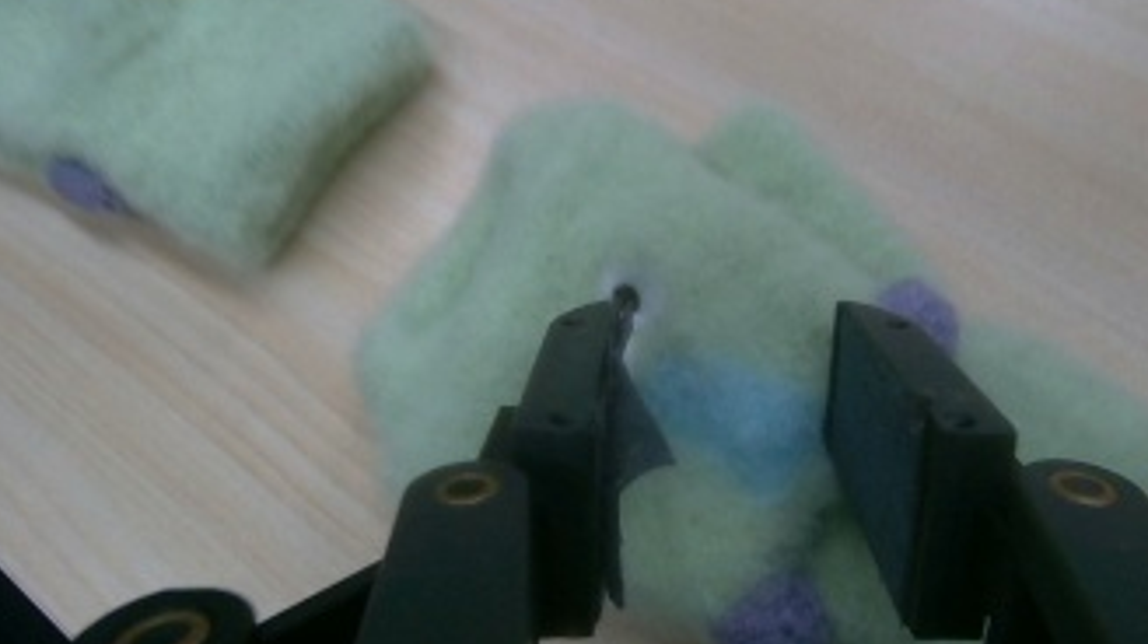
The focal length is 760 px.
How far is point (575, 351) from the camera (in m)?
0.084
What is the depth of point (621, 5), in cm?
16.2
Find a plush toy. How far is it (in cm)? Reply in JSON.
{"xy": [628, 183], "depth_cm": 10.8}
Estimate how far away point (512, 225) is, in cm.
11.8
